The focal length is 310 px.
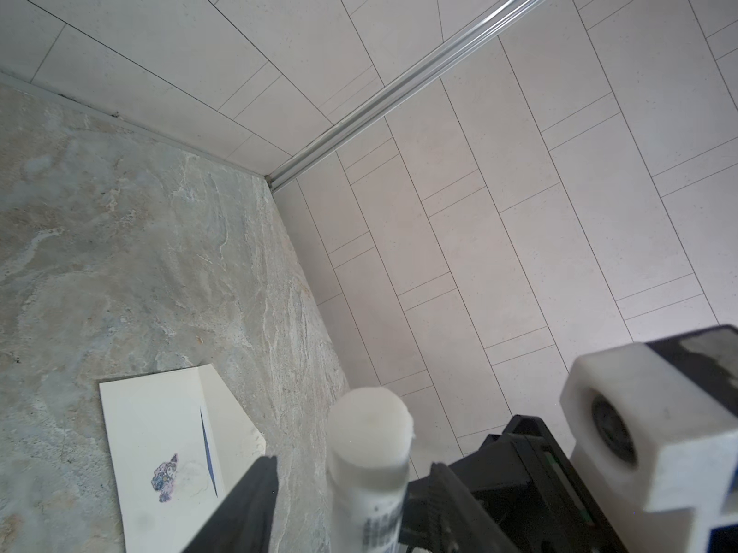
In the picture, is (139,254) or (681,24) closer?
(139,254)

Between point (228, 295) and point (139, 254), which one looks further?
point (228, 295)

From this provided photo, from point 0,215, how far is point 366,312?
0.607 m

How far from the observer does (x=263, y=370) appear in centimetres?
47.8

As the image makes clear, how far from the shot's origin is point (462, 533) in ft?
0.223

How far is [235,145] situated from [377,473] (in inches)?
27.05

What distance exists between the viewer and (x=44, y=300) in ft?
0.881

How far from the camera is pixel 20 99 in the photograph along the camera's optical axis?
12.76 inches

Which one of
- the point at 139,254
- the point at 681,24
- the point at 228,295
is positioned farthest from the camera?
the point at 681,24

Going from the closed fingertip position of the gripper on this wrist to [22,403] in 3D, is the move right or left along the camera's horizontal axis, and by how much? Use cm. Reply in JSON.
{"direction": "left", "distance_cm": 27.2}

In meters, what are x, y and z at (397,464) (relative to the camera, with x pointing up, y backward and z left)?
(-0.047, -0.080, -0.007)

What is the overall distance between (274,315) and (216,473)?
10.42 inches

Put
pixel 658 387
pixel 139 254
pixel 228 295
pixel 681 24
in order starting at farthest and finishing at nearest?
pixel 681 24 > pixel 228 295 > pixel 139 254 > pixel 658 387

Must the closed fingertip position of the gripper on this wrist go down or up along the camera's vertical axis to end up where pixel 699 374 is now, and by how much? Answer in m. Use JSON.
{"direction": "up", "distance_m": 0.032}

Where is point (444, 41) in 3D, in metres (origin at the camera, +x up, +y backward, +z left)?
(0.431, -0.645, -0.145)

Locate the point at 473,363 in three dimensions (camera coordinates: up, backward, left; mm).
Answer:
(-185, -694, -229)

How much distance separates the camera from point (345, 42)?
0.535 meters

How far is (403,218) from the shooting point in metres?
0.721

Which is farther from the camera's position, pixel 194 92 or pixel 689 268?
pixel 689 268

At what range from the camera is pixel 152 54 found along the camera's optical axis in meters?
0.405

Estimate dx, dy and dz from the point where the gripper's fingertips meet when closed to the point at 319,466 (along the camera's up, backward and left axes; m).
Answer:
(-0.246, -0.413, 0.080)

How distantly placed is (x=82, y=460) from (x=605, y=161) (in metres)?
0.849

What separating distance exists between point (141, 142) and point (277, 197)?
37.4cm

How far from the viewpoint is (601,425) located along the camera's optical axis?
9.7 centimetres

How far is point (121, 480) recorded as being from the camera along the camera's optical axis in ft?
0.848

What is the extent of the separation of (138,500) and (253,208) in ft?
1.639

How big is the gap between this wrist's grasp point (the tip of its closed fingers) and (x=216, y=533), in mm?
43
